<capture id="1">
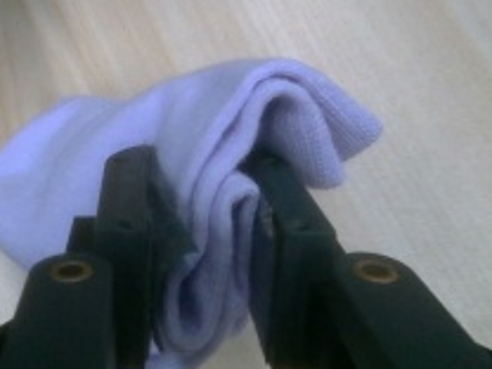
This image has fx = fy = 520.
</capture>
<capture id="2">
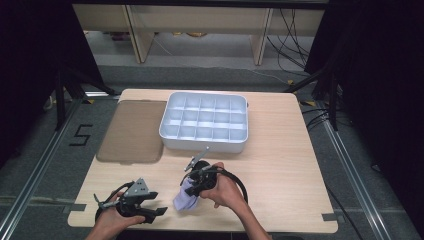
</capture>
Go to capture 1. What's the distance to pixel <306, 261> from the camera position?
7.3 cm
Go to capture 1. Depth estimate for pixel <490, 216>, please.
15.7 cm
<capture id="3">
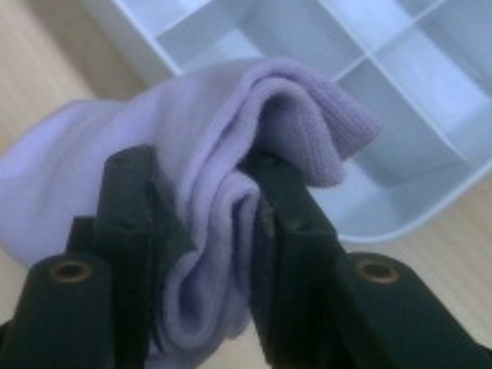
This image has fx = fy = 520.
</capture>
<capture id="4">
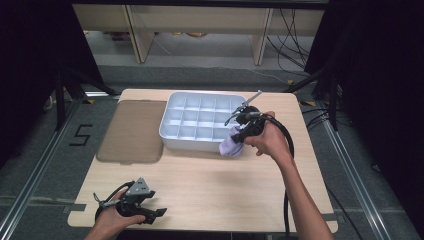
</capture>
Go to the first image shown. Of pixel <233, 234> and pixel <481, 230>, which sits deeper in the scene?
pixel <481, 230>
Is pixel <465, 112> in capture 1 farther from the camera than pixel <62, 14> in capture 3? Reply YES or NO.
NO
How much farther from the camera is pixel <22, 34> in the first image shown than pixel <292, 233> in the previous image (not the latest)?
9.4 cm
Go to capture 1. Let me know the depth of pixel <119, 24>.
16.9 cm
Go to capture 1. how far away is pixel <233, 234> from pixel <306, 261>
1.5 cm
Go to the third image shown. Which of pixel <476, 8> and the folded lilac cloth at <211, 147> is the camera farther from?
pixel <476, 8>
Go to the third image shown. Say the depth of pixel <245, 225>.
8.8 cm
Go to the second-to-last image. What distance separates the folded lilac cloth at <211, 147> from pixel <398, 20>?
25.1 cm
